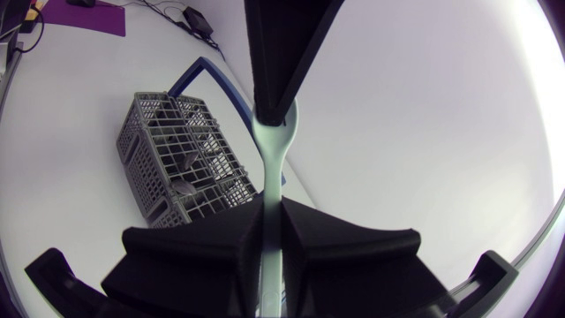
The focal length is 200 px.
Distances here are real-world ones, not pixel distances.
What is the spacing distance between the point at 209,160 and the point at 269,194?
0.701ft

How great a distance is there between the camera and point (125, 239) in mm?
37

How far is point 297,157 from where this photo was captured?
31.52 inches

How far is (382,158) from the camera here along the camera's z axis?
0.65 m

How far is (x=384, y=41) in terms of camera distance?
0.60 meters

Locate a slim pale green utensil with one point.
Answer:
(274,163)

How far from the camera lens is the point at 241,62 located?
0.90 metres

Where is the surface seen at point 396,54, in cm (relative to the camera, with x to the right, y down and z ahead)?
(45.9, -35.4, 59.0)

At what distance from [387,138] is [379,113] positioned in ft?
0.31

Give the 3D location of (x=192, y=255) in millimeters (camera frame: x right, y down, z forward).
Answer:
(-18, 23, 37)

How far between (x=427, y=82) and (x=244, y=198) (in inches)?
28.58

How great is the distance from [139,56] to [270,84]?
22.60 inches

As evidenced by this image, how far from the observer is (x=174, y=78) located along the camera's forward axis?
525mm

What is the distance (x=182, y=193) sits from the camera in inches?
7.62

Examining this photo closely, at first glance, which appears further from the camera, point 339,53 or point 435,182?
point 339,53

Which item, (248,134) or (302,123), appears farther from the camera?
(302,123)

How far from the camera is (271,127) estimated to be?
0.10 m
